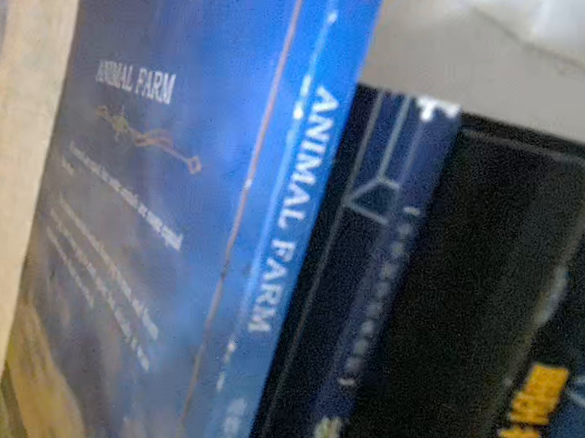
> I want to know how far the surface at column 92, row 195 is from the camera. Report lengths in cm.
The depth is 13.2 cm.
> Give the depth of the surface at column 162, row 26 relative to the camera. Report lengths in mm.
Approximately 109 mm.
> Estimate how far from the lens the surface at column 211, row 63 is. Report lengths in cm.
About 9.3 cm from the camera.
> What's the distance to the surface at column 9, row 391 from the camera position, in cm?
Around 16.5 cm.
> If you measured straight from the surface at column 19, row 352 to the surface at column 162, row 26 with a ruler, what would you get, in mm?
Close to 111 mm.
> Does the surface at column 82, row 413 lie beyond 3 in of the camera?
Yes.
